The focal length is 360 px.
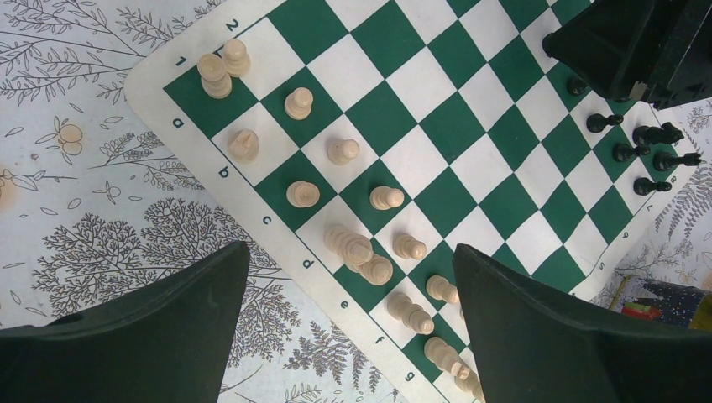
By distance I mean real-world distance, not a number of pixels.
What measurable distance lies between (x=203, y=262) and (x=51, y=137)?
0.472ft

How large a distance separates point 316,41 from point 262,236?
4.95 inches

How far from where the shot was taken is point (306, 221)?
0.227 m

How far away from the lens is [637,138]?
30.2 centimetres

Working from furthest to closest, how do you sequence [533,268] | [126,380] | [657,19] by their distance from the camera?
[533,268] → [657,19] → [126,380]

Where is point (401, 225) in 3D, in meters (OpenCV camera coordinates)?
(0.030, 0.013, 0.246)

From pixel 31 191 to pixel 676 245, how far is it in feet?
1.592

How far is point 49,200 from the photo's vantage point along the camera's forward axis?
0.189 m

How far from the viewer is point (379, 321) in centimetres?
24.4

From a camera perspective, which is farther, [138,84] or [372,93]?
[372,93]

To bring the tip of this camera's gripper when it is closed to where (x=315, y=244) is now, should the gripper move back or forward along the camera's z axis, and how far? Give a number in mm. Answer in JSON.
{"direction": "forward", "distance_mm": 80}

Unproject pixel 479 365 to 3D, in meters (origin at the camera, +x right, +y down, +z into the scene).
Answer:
(0.040, 0.053, 0.120)

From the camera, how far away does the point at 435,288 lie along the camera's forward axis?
24.9cm

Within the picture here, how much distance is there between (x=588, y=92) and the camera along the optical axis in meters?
0.289

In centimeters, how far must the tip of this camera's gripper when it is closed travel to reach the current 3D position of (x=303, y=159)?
9.5

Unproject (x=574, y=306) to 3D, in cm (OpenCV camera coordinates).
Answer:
(5.1, 2.4, 8.4)

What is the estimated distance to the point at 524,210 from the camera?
27.4cm

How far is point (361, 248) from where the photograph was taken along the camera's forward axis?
0.599 feet

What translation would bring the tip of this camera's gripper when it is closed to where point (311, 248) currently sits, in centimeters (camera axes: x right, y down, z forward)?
(-2.8, 0.9, 8.0)

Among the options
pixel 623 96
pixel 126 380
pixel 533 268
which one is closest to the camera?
pixel 126 380

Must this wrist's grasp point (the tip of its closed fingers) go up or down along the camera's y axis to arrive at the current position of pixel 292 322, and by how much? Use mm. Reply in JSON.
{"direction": "down", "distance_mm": 56}

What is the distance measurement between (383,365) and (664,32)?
0.815ft

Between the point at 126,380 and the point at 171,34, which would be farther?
the point at 171,34

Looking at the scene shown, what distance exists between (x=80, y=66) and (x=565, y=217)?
0.339m

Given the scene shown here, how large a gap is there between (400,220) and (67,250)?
7.62 inches

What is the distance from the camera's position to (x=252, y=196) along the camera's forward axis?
21.7 cm

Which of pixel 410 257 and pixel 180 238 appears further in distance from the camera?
pixel 410 257
